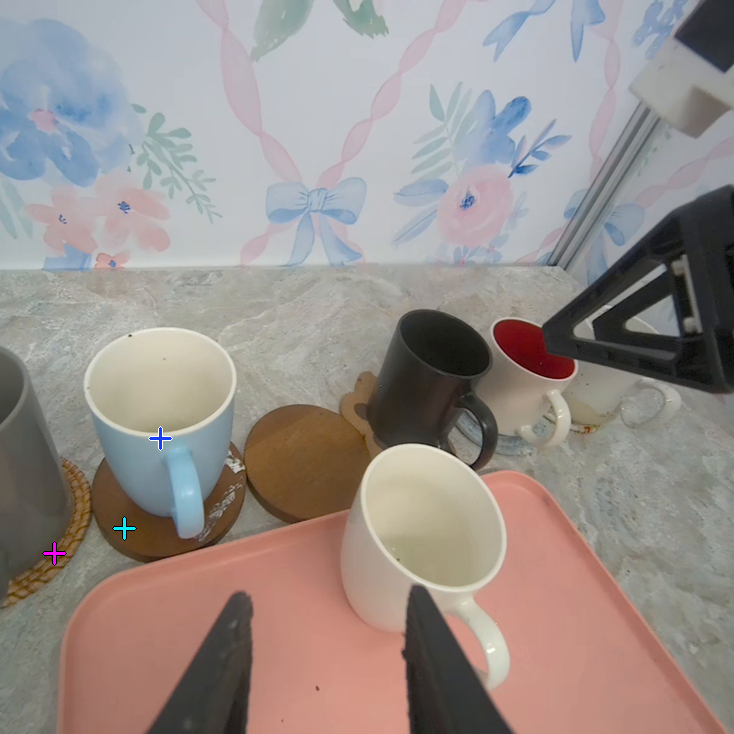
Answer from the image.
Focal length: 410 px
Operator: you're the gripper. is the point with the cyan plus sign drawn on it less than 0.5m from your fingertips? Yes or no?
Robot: yes
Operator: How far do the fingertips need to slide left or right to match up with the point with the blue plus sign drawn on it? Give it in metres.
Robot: left 0.082m
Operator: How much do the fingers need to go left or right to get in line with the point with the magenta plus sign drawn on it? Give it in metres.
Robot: left 0.171m
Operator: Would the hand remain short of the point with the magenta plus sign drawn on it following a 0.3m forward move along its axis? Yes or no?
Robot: no
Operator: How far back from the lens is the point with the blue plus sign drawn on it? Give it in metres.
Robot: about 0.215m
